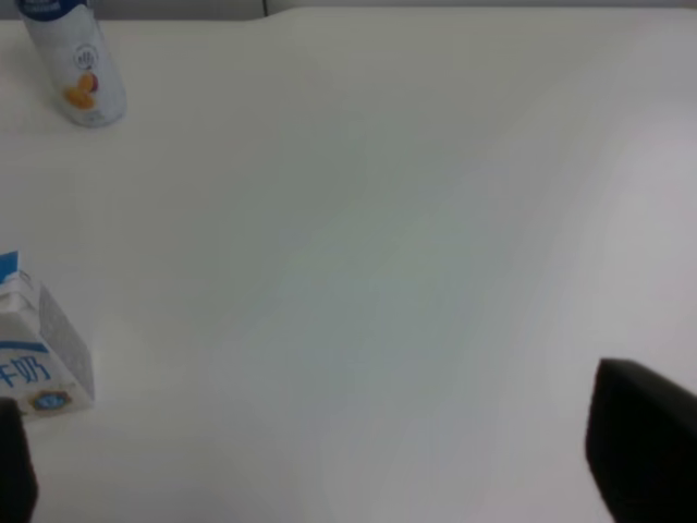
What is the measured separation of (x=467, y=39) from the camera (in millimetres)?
593

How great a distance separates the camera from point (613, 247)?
0.465 metres

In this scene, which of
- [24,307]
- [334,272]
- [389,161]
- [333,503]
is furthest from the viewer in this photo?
[389,161]

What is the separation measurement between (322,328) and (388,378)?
2.14 inches

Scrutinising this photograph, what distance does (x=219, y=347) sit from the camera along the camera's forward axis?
1.391 ft

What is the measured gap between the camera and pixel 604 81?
1.843ft

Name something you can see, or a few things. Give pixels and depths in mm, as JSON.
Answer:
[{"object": "blue-and-white milk carton", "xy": [33, 353], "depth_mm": 349}]

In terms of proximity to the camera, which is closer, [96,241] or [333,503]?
[333,503]

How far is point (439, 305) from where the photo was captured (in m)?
0.440

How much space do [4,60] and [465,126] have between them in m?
0.398

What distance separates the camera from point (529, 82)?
56.2 centimetres

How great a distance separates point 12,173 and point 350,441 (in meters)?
0.330

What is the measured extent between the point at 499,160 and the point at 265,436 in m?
0.272

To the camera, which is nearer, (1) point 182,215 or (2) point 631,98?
(1) point 182,215

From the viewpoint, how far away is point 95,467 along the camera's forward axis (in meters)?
0.381

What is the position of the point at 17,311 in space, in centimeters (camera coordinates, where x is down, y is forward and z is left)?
(1.7, 32.5, 16.2)

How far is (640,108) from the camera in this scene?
0.544m

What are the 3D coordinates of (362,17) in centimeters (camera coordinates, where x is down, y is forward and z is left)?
(-23.5, 61.3, -0.6)
